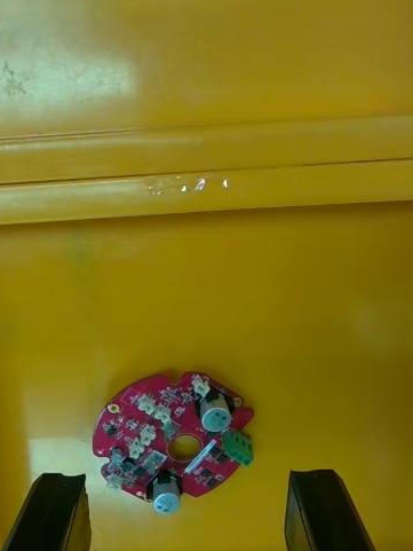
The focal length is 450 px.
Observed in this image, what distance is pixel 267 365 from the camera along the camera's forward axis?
25.8 centimetres

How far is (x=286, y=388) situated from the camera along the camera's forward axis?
0.860 ft

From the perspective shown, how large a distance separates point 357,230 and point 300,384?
0.093 meters

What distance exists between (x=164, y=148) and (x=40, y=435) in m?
0.195

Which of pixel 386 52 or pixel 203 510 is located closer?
pixel 386 52

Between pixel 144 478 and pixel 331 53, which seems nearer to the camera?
pixel 331 53

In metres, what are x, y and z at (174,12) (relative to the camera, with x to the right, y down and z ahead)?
(-0.015, -0.125, 0.212)

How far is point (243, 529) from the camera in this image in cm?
28.8

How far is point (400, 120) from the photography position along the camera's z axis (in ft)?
0.543

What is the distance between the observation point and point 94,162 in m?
0.168

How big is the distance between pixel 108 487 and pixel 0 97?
22.7 cm

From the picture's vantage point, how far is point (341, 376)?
0.261 meters

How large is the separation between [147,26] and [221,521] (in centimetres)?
28.8

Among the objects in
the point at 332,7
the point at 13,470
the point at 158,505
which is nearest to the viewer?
the point at 332,7

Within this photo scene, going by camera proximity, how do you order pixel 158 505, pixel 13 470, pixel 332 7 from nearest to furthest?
pixel 332 7 < pixel 158 505 < pixel 13 470

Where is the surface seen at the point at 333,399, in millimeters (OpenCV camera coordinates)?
(74, 72, 264)

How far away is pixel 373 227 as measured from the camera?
238 mm

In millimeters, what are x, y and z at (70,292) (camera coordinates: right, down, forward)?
(-75, 9, 245)

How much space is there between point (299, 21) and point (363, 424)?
22.2cm

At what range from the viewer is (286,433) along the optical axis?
270mm

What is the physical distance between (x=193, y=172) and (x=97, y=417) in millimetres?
166

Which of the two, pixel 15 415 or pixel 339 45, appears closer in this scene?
pixel 339 45

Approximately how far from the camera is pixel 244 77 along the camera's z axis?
220mm
